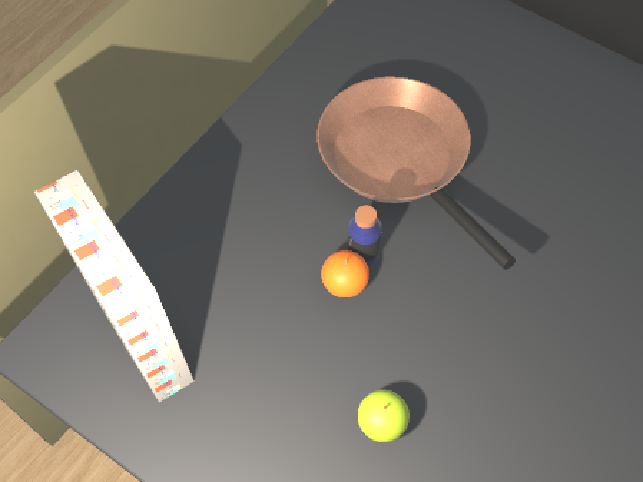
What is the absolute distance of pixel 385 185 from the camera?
1.29m

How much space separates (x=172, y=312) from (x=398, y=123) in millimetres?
482

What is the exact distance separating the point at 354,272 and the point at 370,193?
18.0 cm

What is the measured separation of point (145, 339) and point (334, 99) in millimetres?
551

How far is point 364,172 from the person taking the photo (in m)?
1.30

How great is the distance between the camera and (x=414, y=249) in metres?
1.23

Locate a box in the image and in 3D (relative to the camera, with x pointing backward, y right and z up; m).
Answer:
[116,282], at (-0.884, -0.221, -0.045)

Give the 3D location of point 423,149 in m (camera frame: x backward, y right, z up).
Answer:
(-1.322, 0.164, 0.147)

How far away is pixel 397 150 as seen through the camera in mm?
1321

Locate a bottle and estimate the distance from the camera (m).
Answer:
[365,233], 1.148 m

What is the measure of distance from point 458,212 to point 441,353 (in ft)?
0.69

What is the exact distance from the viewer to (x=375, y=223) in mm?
1149

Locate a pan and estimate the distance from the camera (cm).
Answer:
(401, 148), 132.4 cm

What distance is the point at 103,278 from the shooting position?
2.909 ft

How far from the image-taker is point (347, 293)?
3.795ft

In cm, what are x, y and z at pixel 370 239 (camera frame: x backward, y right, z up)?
(-115.4, 6.9, 0.2)

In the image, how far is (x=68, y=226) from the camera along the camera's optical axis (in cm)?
92.0
